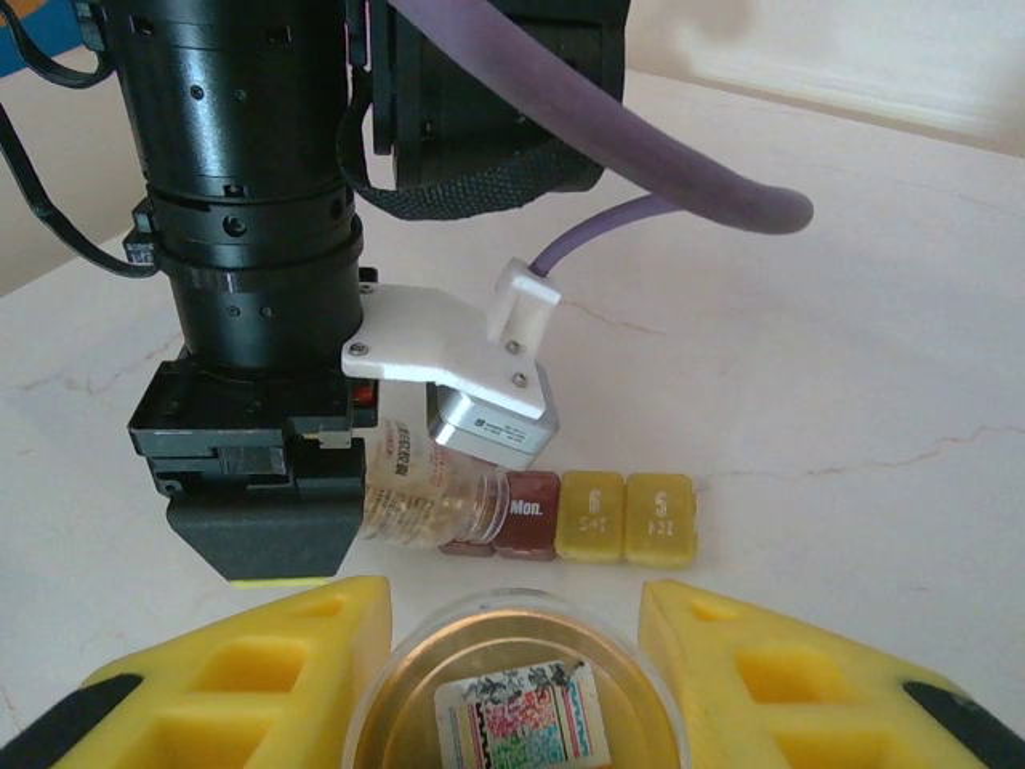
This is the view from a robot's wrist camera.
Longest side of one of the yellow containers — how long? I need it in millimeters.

57 millimetres

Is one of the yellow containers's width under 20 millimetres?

nope

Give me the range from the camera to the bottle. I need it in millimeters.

250 millimetres

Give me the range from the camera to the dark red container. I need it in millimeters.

282 millimetres

